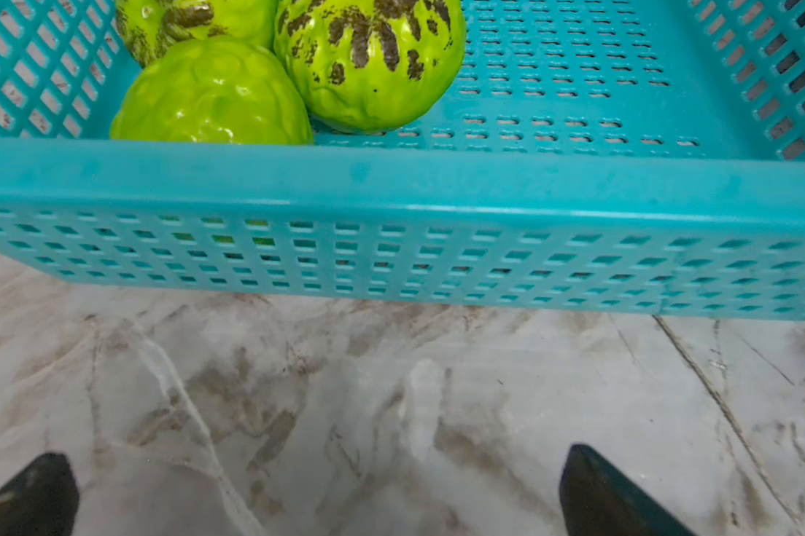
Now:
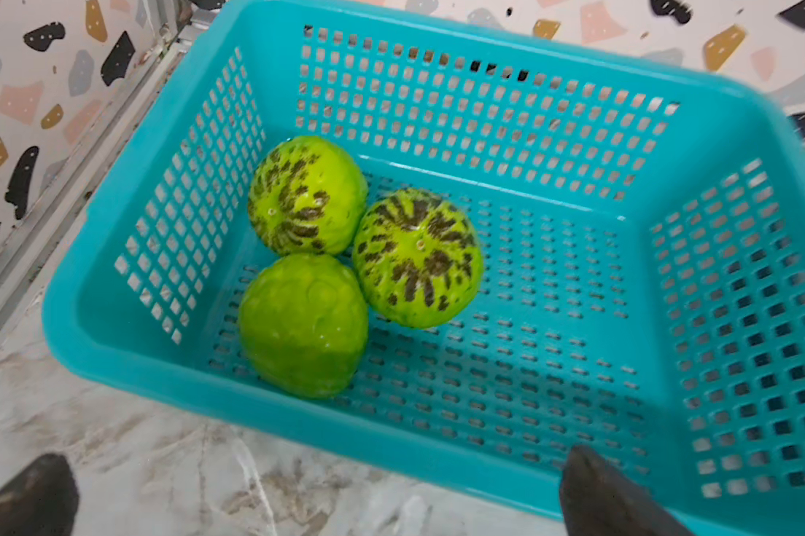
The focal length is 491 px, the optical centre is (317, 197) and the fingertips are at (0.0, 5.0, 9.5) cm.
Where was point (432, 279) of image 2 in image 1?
[390, 24]
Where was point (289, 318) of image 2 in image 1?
[168, 110]
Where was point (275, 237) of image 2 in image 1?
[159, 47]
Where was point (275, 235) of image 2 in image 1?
[159, 45]
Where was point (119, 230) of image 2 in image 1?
out of view
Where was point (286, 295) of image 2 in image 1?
[163, 83]
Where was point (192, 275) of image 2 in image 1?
[44, 126]
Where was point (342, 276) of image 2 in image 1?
[252, 50]
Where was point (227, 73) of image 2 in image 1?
out of view
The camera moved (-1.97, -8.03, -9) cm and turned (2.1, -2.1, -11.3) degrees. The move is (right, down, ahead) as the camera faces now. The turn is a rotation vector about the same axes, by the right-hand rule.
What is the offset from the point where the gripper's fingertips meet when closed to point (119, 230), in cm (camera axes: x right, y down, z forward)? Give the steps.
In image 1: out of view, so can't triangulate
Depth by eye ≈ 22.4 cm
Right of the camera = (x - centre x) × depth / focal length = (119 - 317) × 22.4 / 491 = -9.0 cm
Down from the camera = (y - centre y) × depth / focal length = (230 - 197) × 22.4 / 491 = 1.5 cm
Offset = (right, down, depth) - fingertips = (-9.0, 1.5, 22.4) - (0.0, 5.0, 9.5) = (-9.0, -3.5, 12.9) cm
Between the fingers? no
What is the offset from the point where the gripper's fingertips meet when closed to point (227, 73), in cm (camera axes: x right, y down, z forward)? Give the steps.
In image 1: out of view, so can't triangulate
Depth by eye ≈ 30.4 cm
Right of the camera ≈ -5.6 cm
Down from the camera ≈ -7.2 cm
Offset = (right, down, depth) - fingertips = (-5.6, -7.2, 30.4) - (0.0, 5.0, 9.5) = (-5.6, -12.2, 20.9) cm
Between the fingers? no
